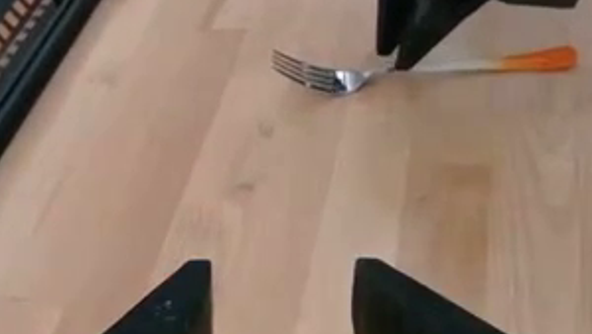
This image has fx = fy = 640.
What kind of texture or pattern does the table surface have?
It has a light wood grain with visible planks and a few small knots.

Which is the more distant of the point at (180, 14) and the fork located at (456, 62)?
point at (180, 14)

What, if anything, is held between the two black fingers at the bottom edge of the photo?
There is nothing between those two fingers.

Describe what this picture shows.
A metal fork with a white and orange handle lies on a light wooden surface, with black gripper fingers at the bottom, another black pointed tool over the fork, and part of a dark-edged object at the top left.

